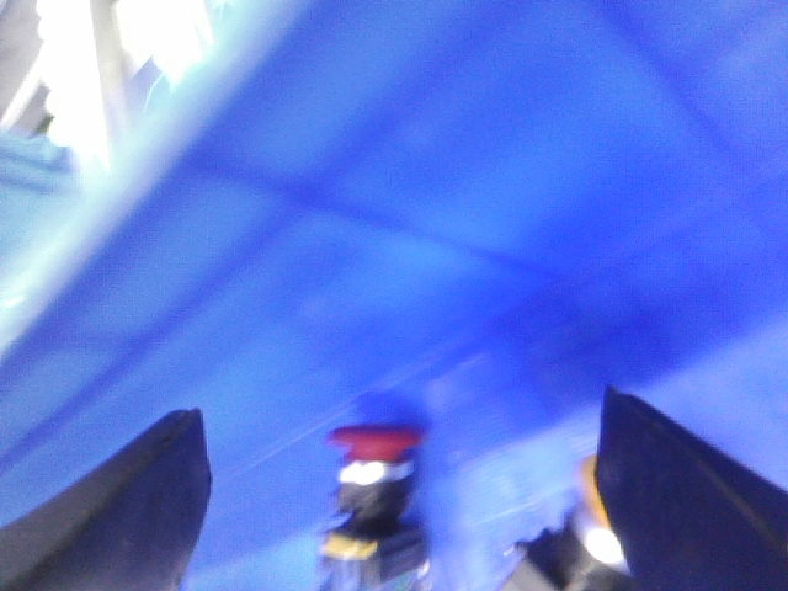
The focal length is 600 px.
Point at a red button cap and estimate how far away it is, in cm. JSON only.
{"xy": [371, 442], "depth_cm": 24.0}
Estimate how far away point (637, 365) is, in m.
0.218
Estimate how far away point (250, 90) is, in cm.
10.8
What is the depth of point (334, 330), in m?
0.209
